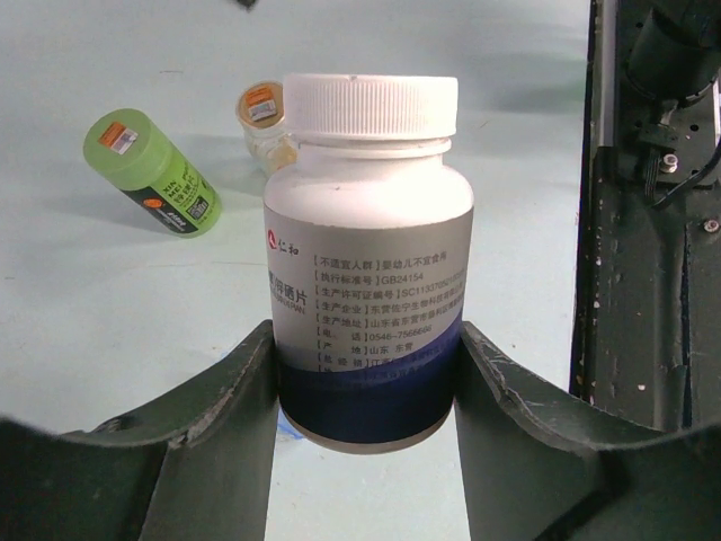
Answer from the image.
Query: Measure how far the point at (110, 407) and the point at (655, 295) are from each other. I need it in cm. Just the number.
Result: 40.5
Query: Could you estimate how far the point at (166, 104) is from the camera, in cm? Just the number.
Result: 46.9
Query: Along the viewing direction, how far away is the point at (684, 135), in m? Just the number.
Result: 0.355
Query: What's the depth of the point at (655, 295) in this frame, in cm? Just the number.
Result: 32.6
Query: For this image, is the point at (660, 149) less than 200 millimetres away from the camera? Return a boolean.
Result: false
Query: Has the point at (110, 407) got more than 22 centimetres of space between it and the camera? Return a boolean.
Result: true
